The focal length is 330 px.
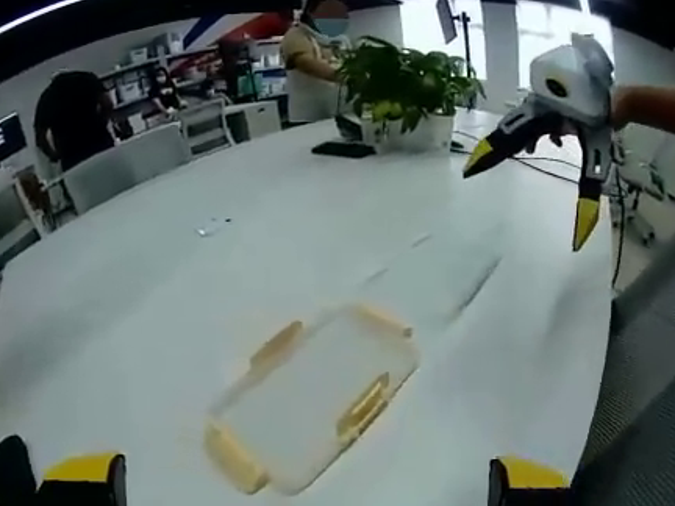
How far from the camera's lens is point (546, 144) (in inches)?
42.32

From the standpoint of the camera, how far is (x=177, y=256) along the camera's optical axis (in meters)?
0.477

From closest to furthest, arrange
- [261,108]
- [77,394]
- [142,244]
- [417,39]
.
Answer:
[77,394] < [142,244] < [261,108] < [417,39]

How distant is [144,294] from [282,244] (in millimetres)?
209

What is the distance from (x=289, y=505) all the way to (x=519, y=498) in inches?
6.87

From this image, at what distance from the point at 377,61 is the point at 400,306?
0.705 meters

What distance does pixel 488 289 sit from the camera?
359mm

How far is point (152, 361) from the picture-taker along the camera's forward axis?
0.961 feet

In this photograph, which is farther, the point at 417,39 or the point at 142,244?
the point at 417,39

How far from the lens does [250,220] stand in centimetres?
55.4

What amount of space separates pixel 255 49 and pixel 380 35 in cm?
258.3

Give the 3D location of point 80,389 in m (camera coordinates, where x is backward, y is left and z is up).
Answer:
(-0.258, 0.282, -0.138)

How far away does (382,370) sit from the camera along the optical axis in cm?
27.2

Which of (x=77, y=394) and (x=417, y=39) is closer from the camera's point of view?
(x=77, y=394)

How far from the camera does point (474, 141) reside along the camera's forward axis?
3.308 ft

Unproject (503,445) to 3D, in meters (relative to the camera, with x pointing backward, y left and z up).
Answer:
(-0.200, -0.134, -0.141)

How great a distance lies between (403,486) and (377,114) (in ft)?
2.550

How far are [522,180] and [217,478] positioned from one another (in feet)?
2.645

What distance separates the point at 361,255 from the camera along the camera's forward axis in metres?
0.434

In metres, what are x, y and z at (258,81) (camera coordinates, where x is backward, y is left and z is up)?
(-4.168, 1.044, 2.476)

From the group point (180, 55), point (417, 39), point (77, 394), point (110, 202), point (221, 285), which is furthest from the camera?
point (417, 39)

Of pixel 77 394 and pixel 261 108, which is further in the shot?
pixel 261 108

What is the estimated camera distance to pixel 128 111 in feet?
14.278
